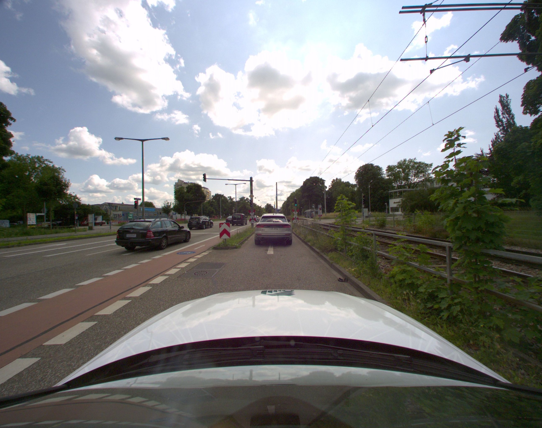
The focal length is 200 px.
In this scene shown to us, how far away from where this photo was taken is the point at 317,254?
7.50 metres

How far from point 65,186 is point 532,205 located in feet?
132

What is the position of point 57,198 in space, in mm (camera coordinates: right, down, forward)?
(-25167, -1676, 23506)

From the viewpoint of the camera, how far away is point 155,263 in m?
6.43

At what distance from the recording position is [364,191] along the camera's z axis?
6910 centimetres

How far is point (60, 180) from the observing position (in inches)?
927

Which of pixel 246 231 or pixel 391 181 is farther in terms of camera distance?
pixel 391 181

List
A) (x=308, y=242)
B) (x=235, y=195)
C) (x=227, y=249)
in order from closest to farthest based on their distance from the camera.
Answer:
(x=227, y=249) < (x=308, y=242) < (x=235, y=195)

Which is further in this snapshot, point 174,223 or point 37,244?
point 37,244

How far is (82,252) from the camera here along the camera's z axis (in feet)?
28.5

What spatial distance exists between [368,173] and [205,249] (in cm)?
6987

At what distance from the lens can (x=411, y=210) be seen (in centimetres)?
2404

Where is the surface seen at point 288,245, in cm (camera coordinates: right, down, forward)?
(70, 165, 1042)

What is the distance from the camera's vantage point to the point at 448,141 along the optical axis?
8.99ft

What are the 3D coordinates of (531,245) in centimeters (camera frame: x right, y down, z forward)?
(974, 124, 771)

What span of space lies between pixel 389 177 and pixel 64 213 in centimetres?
9976

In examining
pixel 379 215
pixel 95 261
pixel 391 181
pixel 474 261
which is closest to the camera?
pixel 474 261

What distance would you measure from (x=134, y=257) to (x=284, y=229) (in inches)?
248

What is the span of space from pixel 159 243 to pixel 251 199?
51.6 ft

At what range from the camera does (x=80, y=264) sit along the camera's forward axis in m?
6.55

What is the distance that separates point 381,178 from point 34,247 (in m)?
75.4

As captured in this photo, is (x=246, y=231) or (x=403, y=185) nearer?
(x=246, y=231)

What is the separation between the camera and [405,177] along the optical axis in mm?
65403
